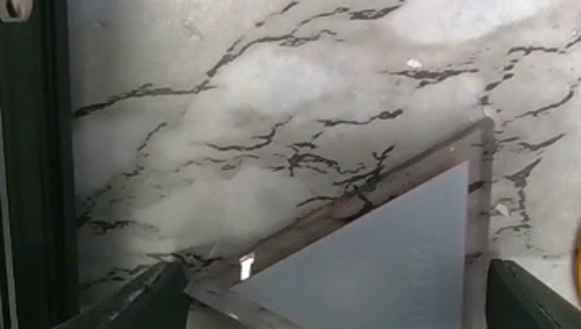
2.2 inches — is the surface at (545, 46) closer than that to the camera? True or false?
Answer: False.
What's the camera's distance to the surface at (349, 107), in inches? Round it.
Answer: That's 6 inches.
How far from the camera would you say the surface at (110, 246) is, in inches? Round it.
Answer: That's 6 inches.
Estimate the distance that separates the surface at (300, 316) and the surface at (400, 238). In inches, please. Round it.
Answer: That's roughly 1 inch.
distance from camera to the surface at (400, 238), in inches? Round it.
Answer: Its depth is about 6 inches.
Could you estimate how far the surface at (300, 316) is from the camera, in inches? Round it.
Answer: Looks like 6 inches.
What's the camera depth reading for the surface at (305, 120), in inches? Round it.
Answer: 6 inches from the camera.
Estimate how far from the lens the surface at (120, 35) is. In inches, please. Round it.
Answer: Roughly 6 inches from the viewpoint.
